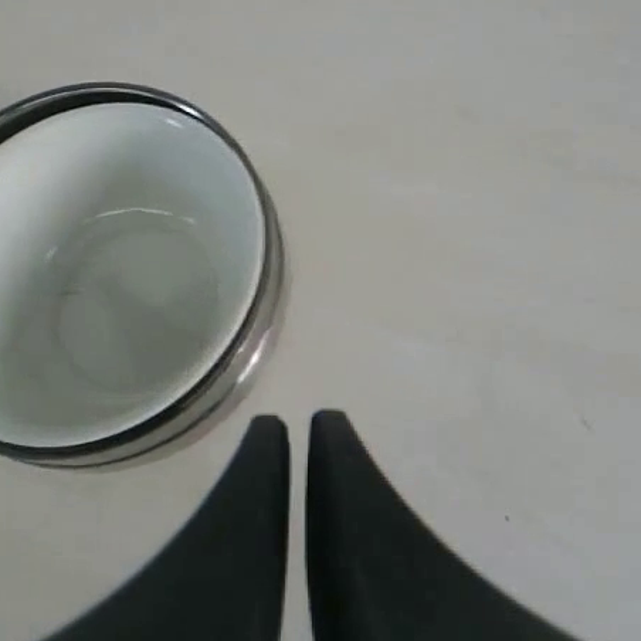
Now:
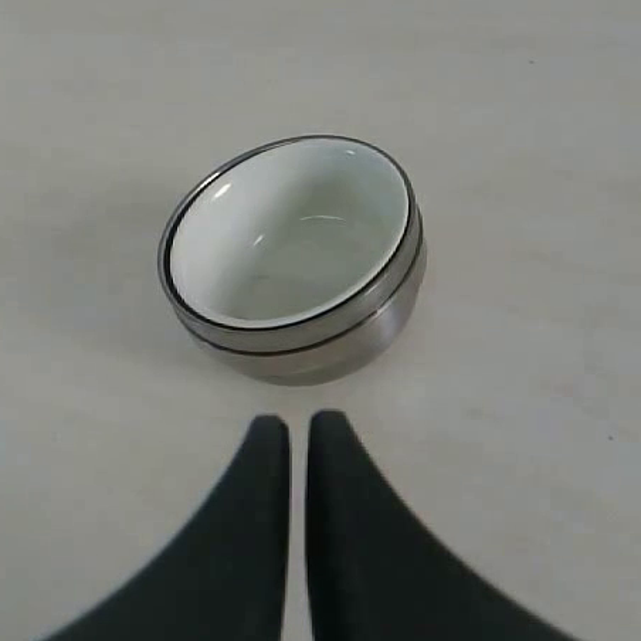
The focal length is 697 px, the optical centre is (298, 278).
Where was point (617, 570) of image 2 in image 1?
out of view
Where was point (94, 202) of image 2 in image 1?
out of view
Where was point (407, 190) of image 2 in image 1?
[261, 213]
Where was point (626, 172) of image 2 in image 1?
[548, 114]
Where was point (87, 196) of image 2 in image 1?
out of view
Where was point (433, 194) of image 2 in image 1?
[302, 130]
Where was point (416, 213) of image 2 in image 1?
[274, 244]
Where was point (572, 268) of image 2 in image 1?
[473, 263]
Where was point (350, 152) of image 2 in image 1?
[173, 123]
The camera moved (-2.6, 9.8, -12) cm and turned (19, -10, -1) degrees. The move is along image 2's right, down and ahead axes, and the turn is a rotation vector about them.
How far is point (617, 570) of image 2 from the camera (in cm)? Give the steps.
Match in image 1: out of view, so can't triangulate
Estimated depth ~ 29.1 cm
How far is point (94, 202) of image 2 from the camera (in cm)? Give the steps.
Match in image 1: out of view, so can't triangulate
Estimated depth ~ 56.2 cm
